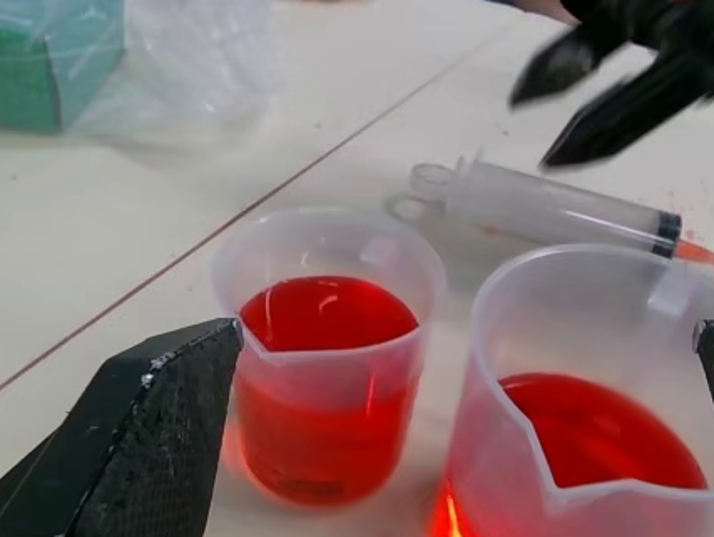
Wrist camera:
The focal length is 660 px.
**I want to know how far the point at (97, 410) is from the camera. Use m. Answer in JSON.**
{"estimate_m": 0.069}

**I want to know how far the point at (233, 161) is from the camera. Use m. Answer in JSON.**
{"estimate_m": 0.420}

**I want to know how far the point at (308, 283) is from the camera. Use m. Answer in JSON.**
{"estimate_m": 0.245}

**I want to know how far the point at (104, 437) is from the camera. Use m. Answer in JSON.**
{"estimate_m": 0.065}

